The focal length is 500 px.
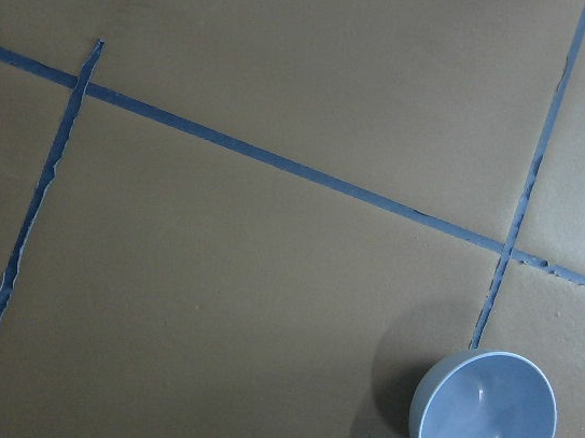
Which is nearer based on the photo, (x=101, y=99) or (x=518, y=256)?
(x=101, y=99)

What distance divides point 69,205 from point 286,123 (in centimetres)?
18.2

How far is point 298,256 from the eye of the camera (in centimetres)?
43.0

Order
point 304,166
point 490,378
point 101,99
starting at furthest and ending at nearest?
point 490,378
point 304,166
point 101,99

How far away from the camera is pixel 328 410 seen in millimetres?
446

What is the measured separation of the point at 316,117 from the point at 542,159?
23.2 cm

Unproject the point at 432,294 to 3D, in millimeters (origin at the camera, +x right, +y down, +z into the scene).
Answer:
(130, 70, 464)

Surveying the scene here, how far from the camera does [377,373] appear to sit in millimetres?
455

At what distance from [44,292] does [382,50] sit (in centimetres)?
34.0

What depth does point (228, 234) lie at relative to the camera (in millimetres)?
414

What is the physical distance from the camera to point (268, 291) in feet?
1.397

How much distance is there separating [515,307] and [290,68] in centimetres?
31.3

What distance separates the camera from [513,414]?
458 millimetres

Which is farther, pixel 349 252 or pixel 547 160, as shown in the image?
pixel 547 160

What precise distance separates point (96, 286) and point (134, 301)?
0.101 feet

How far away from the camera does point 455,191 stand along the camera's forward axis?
462mm

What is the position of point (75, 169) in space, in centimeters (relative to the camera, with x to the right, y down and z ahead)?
(-16.5, -3.8, 38.2)

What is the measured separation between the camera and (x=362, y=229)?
0.443m

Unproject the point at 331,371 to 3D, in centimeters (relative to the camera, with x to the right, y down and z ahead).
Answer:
(3.4, 13.5, 44.4)

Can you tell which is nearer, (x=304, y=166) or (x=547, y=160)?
(x=304, y=166)

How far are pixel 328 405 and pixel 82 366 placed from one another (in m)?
0.208

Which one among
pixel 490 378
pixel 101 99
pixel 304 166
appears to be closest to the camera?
pixel 101 99

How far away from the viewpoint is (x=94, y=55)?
38.0 cm
